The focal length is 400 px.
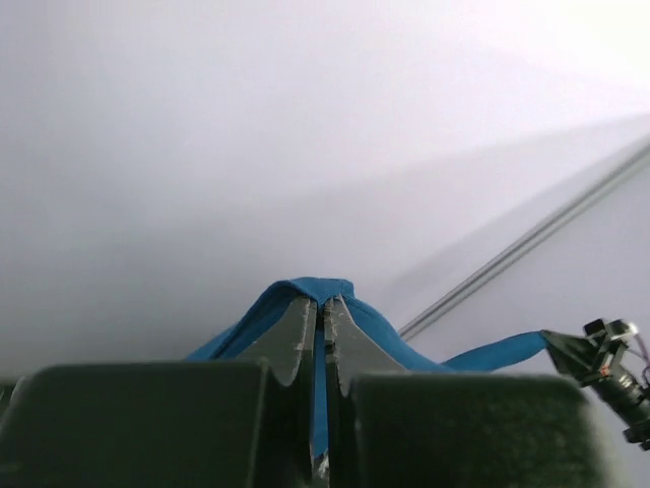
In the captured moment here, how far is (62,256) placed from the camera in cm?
38.5

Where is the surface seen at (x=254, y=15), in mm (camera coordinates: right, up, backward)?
(-53, 172, -291)

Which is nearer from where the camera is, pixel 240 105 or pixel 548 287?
pixel 240 105

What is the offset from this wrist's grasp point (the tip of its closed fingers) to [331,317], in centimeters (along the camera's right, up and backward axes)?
(0.3, 0.0, 3.7)

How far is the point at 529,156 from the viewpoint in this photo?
2.106 ft

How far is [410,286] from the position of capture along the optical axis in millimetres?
860

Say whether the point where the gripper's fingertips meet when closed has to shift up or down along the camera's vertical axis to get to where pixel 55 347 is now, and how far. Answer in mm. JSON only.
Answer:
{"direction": "down", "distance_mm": 107}

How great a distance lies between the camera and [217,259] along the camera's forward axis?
0.497 meters

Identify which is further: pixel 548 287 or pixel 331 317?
pixel 548 287

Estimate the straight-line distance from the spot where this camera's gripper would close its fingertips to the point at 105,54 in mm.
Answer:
243

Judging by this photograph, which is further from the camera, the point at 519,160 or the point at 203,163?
the point at 519,160

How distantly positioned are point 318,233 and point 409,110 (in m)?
0.200

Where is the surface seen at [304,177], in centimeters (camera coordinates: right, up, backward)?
(-2.5, 8.0, -45.0)

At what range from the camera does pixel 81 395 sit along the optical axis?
0.032 m

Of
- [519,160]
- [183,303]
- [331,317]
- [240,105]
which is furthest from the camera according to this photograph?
[519,160]

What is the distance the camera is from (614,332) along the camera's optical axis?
62.3 cm

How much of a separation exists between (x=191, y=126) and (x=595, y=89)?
580 mm

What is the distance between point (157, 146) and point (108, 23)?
10.3 cm

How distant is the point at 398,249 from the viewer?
69.7 centimetres

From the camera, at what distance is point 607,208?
2.756 feet

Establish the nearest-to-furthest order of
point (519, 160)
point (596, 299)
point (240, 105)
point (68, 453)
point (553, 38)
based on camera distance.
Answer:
1. point (68, 453)
2. point (240, 105)
3. point (553, 38)
4. point (519, 160)
5. point (596, 299)

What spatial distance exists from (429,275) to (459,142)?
38.8cm

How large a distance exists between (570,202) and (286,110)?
76.1 cm

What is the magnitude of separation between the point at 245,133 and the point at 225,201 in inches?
3.40

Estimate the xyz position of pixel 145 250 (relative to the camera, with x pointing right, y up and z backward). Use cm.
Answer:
(-19.6, -0.3, -42.8)

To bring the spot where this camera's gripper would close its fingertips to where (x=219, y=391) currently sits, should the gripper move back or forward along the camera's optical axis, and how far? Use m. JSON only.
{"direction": "back", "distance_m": 0.110}

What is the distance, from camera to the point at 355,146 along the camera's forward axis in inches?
17.65
